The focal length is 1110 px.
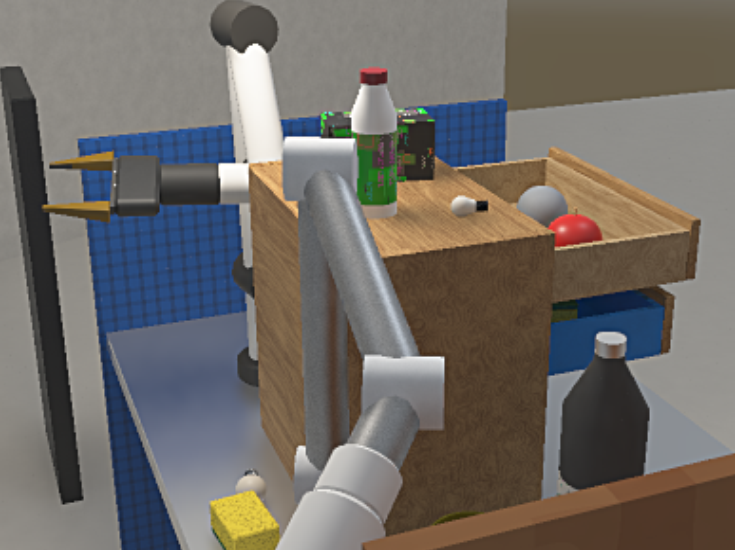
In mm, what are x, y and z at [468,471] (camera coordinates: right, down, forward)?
(113, 221, 1251)

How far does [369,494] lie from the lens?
792 mm

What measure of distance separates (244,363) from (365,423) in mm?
867

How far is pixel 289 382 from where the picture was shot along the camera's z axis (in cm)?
137.8

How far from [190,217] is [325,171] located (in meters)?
0.914

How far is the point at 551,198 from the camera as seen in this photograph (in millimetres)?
1393

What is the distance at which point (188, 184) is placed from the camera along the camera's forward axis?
1.463 metres

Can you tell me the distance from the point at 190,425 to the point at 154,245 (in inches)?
15.36

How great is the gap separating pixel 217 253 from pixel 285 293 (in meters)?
0.581

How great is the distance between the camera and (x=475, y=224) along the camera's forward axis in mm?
1209

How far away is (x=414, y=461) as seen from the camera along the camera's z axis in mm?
1221

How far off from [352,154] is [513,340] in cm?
34.1

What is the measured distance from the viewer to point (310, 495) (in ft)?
2.601

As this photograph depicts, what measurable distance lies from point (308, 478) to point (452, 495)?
0.229m

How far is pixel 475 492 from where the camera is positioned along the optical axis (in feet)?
4.152

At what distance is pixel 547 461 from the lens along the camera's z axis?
4.833 ft

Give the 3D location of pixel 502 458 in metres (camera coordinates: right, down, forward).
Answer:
(0.153, 0.208, 1.262)

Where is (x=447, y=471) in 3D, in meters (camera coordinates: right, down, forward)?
(0.089, 0.219, 1.241)
